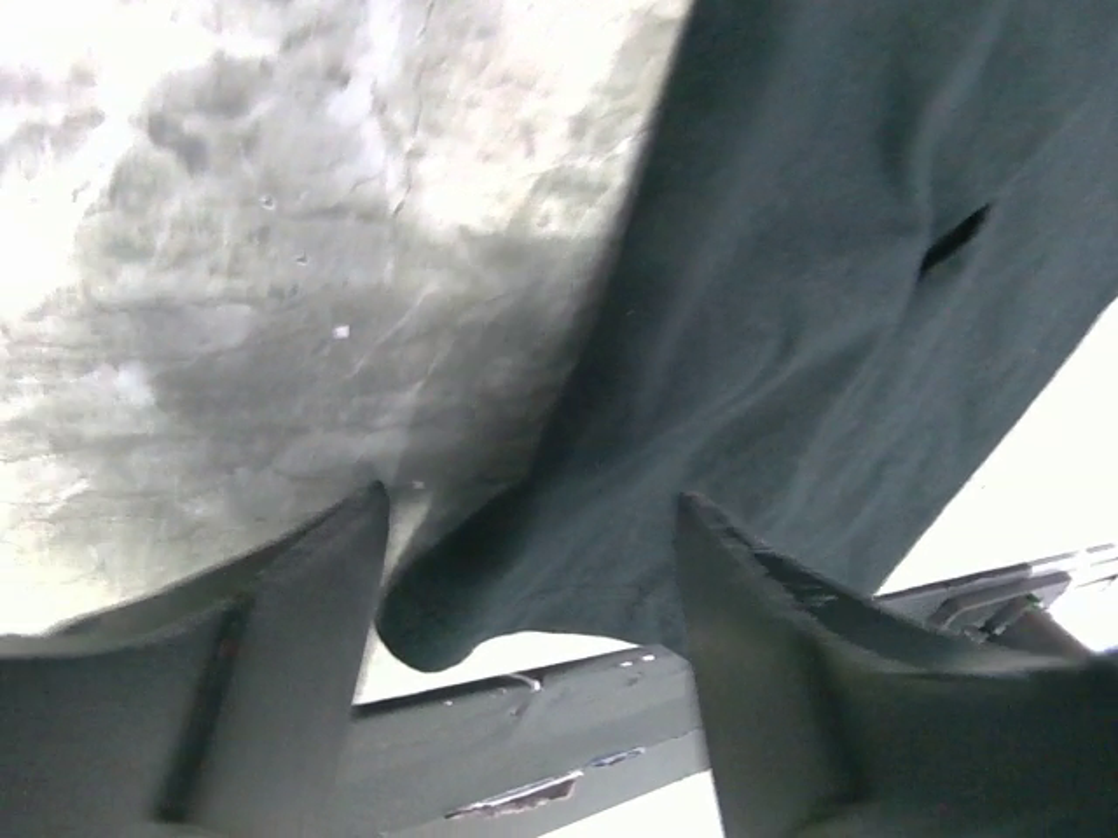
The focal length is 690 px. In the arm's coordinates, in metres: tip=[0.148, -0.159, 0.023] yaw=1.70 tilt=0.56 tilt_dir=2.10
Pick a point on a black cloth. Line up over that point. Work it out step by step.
Black cloth: pixel (867, 254)
Spot straight below the gripper: (494, 457)
Error right in the image: about 0.098 m
Error up in the image: about 0.035 m
Image right, in the arm's axes = (cos(yaw), sin(yaw)) = (cos(1.70), sin(1.70)) = (-0.129, 0.992)
Image up, in the arm's axes = (-sin(yaw), cos(yaw)) = (-0.992, -0.129)
Move = error right * image right + error up * image up = 0.098 * (-0.129, 0.992) + 0.035 * (-0.992, -0.129) = (-0.047, 0.093) m
New position = tip + move = (0.148, -0.159) + (-0.047, 0.093) = (0.101, -0.066) m
Length of the move = sqrt((-0.047)^2 + 0.093^2) = 0.104 m
Already lined up (within 0.02 m)? 0.104 >= 0.02, so no
